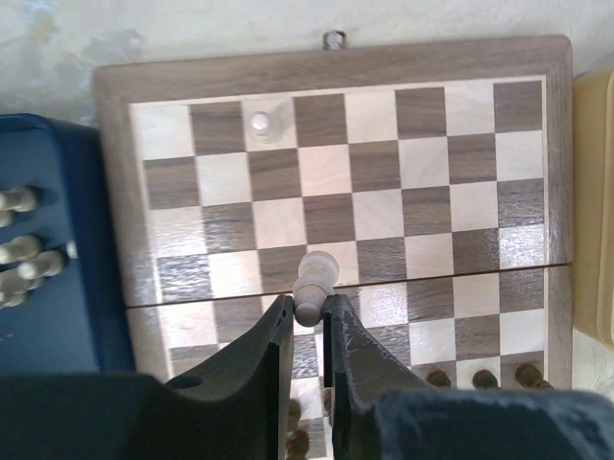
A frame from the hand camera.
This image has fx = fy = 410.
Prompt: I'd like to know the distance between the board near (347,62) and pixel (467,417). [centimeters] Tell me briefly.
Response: About 24.2 centimeters.

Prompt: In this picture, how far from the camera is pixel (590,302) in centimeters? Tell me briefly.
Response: About 24.6 centimeters.

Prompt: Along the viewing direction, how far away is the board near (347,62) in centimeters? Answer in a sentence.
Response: The camera is 24.4 centimeters from the board near (347,62).

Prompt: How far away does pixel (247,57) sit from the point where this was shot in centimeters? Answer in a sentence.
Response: I'd say 24.4 centimeters.

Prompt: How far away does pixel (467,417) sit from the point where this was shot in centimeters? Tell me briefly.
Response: Depth: 3.0 centimeters.

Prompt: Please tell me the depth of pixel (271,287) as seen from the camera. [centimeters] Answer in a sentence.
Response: The depth is 26.1 centimeters.

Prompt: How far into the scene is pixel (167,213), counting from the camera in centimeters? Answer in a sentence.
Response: It's roughly 25.6 centimeters from the lens.

